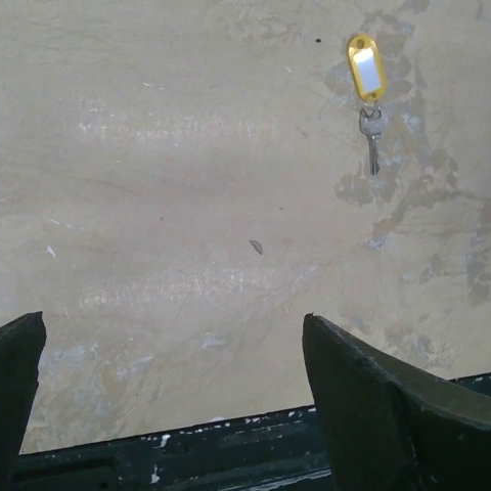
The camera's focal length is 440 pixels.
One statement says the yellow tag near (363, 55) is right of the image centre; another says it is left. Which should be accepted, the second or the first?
the first
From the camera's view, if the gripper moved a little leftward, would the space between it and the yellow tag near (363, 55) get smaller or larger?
larger
